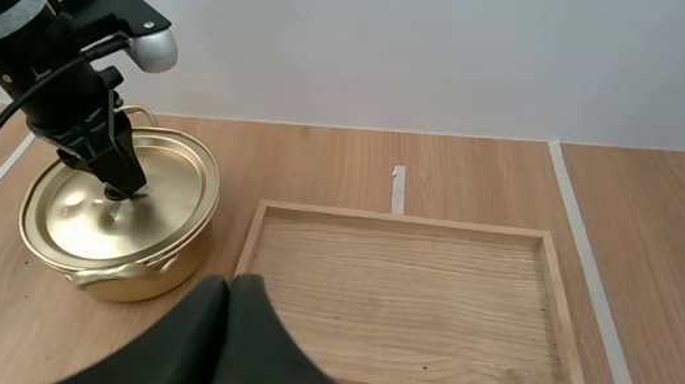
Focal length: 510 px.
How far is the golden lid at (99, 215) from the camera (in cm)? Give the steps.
Real span ≈ 16.5 cm
Opposite edges: (27, 245), (216, 167)
Apparent span = sqrt((216 - 27)^2 + (245 - 167)^2) = 204 px
Depth = focal length * real span / apparent span = 510 * 16.5 / 204 = 41.2 cm
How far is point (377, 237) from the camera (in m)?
0.462
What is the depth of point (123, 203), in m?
0.421
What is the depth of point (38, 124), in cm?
34.3
